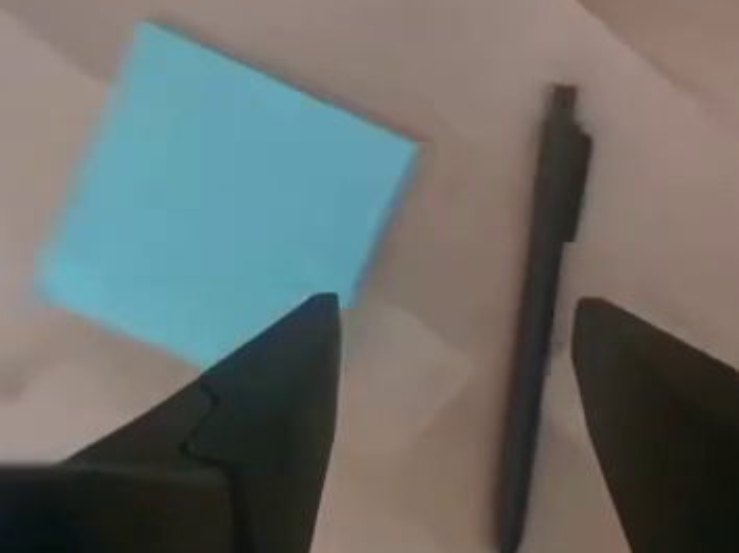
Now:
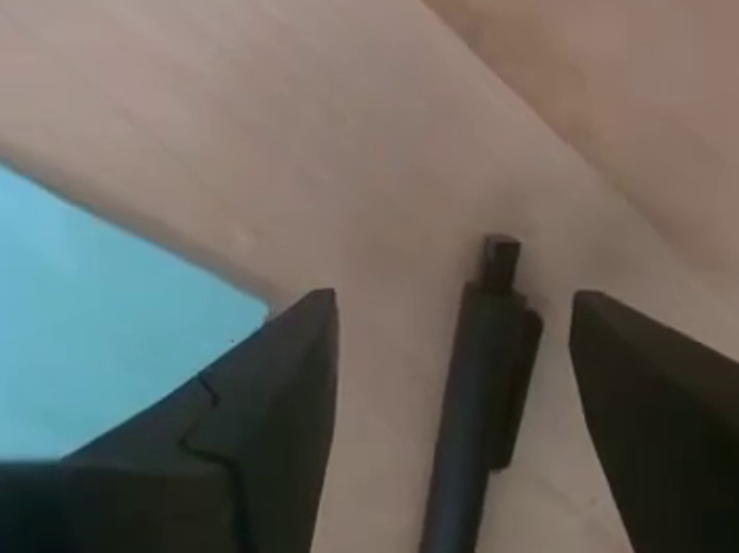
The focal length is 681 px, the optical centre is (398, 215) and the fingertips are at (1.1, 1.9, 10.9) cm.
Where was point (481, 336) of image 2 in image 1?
[554, 150]
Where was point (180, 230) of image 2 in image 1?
[354, 99]
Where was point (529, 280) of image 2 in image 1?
[583, 112]
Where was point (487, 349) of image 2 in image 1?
[559, 158]
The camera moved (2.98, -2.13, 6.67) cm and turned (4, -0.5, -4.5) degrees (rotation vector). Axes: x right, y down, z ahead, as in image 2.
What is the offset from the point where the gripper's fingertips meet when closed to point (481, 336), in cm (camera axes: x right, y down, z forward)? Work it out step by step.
In image 1: (554, 150)
Lens distortion: small
With the camera's turn undone = (554, 150) rotated by (-4, 0.5, 4.5) degrees = (562, 210)
Shift in y = 210 - 336 = -126 px
Pixels from centre = 210 - 215 = -5 px
Depth = (focal length × move down - pixels from centre × move ahead) / shift = (681 × (-2.13) - (-5) × 6.67) / (-126) = (-1450.53 - (-33.35)) / (-126) = -1417.18 / (-126) = 11.2 cm
Right of the camera = (x - centre x) × depth / focal length = (481 - 398) × 11.2 / 681 = 1.4 cm
Down from the camera = (y - centre y) × depth / focal length = (336 - 215) × 11.2 / 681 = 2.0 cm
From the fingertips = (right, down, depth) - fingertips = (1.4, 2.0, 11.2) - (1.1, 1.9, 10.9) = (0.3, 0.1, 0.3) cm
Is that point where the fingertips would close? yes
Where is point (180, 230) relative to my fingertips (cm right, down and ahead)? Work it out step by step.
In image 1: (354, 99)
Lens distortion: small
With the camera's turn undone = (354, 99) rotated by (-4, 0.5, 4.5) degrees = (368, 145)
Shift in x = 368 - 180 = 188 px
Pixels from centre = 368 - 398 = -30 px
Depth = (focal length × move right - pixels from centre × move ahead) / shift = (681 × 2.98 - (-30) × 6.67) / 188 = (2029.38 - (-200.1)) / 188 = 2229.48 / 188 = 11.9 cm
Right of the camera = (x - centre x) × depth / focal length = (180 - 398) × 11.9 / 681 = -3.8 cm
Down from the camera = (y - centre y) × depth / focal length = (230 - 215) × 11.9 / 681 = 0.3 cm
From the fingertips = (right, down, depth) - fingertips = (-3.8, 0.3, 11.9) - (1.1, 1.9, 10.9) = (-4.9, -1.6, 1.0) cm
Is that point where the fingertips would close? maybe
